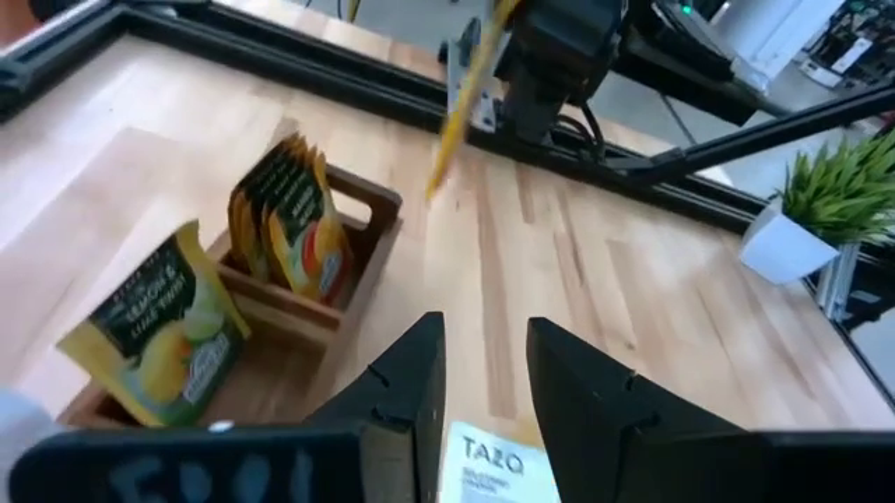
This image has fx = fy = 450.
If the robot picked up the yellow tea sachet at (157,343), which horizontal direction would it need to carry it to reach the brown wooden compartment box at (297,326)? Right.
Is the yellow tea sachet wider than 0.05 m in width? Yes.
